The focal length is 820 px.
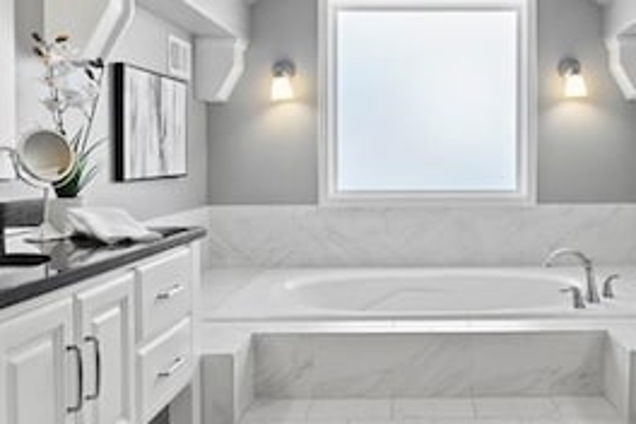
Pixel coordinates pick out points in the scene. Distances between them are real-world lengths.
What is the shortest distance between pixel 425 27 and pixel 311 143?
0.98 m

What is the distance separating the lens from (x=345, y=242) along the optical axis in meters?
4.86

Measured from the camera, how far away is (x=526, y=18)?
15.4 ft

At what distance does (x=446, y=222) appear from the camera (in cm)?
479

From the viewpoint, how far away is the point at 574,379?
307 cm

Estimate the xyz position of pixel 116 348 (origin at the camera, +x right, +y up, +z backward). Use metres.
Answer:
(-0.48, -0.33, -2.11)

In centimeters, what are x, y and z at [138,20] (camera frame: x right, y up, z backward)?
(-79, 87, -381)

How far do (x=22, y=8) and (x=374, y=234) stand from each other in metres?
2.56

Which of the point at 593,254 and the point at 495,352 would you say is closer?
the point at 495,352

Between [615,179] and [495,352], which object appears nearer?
[495,352]

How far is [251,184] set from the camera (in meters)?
4.96

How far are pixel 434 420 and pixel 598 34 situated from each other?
110 inches

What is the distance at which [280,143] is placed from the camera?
16.1 ft

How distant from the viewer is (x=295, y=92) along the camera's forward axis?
4877 millimetres

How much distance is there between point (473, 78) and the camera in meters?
4.87

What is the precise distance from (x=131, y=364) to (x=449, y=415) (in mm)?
1237

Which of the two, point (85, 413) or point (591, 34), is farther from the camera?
point (591, 34)

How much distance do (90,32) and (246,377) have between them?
51.9 inches

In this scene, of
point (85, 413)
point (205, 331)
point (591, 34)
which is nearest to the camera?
point (85, 413)

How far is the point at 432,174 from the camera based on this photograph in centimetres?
493

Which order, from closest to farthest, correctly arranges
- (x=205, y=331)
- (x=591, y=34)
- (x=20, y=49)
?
(x=20, y=49), (x=205, y=331), (x=591, y=34)

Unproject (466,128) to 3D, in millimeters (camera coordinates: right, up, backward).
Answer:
(909, 506, -4903)

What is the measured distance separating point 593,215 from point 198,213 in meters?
2.28
